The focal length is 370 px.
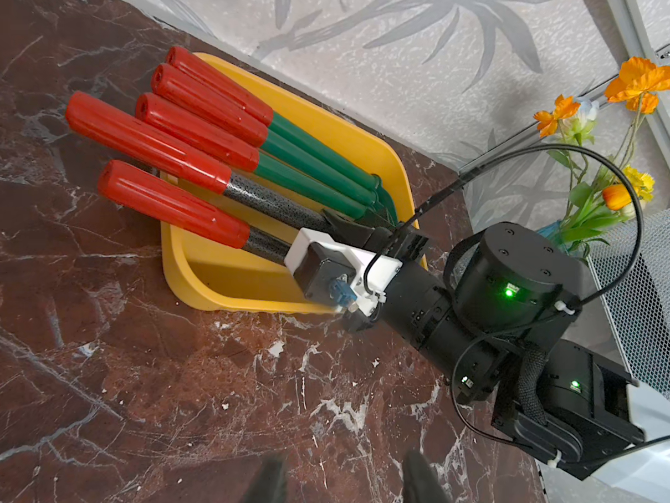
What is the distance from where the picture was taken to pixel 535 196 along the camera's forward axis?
85.1cm

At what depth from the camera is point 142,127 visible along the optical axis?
27.4 centimetres

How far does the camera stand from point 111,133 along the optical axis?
0.26m

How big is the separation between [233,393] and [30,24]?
36.8 cm

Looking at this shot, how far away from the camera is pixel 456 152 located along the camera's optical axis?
0.90 m

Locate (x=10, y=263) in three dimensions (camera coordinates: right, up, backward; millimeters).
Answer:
(-240, -8, -283)

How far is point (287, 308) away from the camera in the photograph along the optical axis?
343 mm

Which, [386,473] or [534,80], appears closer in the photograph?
[386,473]

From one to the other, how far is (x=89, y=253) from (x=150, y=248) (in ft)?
0.16

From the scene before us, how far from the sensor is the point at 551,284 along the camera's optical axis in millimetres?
222

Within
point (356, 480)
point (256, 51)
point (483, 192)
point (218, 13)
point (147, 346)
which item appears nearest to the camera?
point (147, 346)

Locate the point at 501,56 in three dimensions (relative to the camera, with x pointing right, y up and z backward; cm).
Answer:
(29.3, 31.8, -65.3)

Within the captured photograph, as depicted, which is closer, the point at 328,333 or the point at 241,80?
the point at 241,80

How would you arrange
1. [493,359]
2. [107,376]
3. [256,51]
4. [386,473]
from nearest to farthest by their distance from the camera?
[493,359], [107,376], [386,473], [256,51]

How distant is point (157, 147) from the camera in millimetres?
279

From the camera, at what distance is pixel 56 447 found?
264 millimetres

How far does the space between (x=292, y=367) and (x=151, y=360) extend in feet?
0.48

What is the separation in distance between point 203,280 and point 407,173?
48.2 centimetres

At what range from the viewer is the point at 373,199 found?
22.12 inches

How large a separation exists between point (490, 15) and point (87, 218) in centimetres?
60.4

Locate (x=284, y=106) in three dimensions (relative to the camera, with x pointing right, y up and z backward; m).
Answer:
(-0.060, 0.161, -0.449)

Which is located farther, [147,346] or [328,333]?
[328,333]

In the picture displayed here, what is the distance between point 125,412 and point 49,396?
52 millimetres
